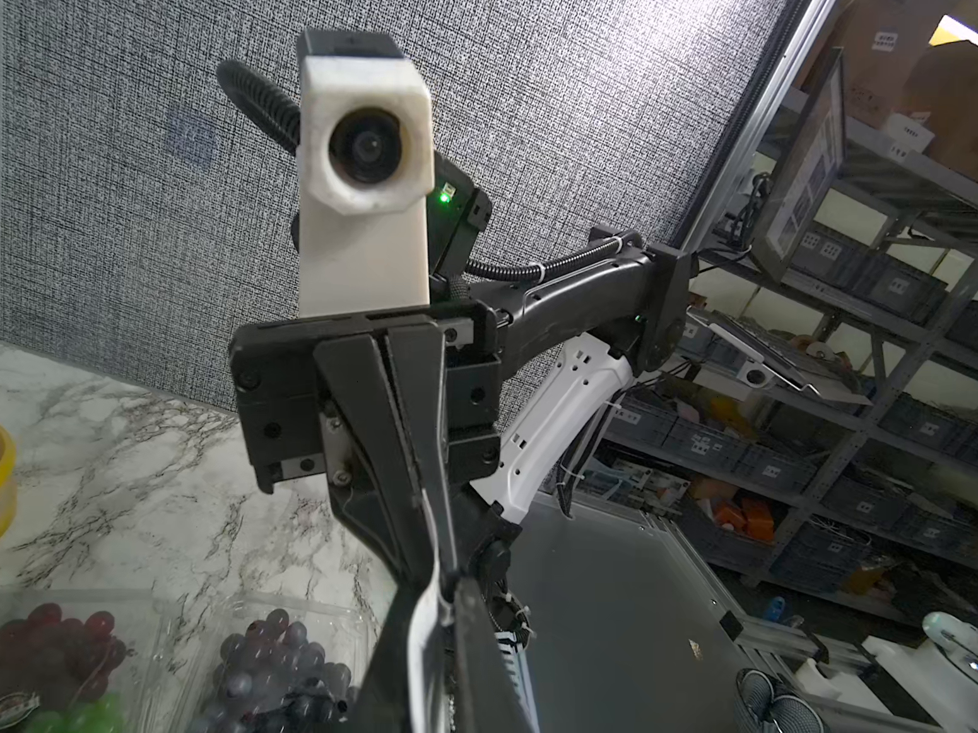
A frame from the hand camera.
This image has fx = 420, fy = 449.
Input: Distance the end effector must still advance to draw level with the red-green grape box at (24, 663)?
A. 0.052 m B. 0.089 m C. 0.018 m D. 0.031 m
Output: B.
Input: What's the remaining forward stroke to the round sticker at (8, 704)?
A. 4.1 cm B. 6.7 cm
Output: B.
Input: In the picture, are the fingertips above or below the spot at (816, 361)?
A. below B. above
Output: A.
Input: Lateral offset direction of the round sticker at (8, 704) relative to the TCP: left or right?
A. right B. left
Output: B.
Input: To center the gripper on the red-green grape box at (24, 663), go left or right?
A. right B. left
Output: B.
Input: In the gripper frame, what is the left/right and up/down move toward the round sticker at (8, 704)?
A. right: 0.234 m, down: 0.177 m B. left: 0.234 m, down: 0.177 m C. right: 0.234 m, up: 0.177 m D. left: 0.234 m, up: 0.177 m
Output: B.
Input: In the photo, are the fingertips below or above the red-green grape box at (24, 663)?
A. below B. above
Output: B.
